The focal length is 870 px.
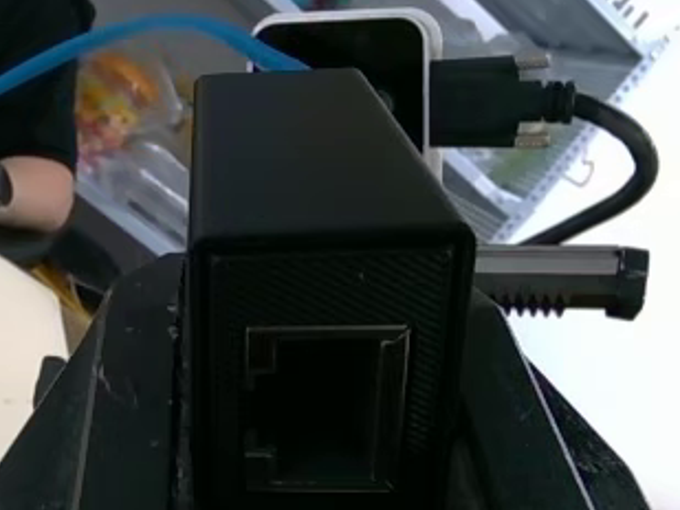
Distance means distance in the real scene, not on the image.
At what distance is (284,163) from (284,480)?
2.6 cm

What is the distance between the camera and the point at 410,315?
66 millimetres

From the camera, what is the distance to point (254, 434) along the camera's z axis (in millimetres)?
68

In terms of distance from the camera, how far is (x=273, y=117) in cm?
8.3

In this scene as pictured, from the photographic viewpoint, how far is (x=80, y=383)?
69mm

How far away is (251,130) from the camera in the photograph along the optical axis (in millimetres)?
80

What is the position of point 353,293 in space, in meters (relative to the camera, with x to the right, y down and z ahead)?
(0.001, 0.003, 0.065)

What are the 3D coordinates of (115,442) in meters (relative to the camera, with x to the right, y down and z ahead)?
(-0.016, 0.014, 0.062)

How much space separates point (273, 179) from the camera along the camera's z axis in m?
0.071

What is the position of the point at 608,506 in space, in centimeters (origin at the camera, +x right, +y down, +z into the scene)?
(1.8, 1.7, 6.5)

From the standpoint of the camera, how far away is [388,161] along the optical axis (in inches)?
2.96

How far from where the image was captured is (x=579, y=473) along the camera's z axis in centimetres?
6.6

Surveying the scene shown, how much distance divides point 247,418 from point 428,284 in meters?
0.017

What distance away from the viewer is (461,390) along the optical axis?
72 mm
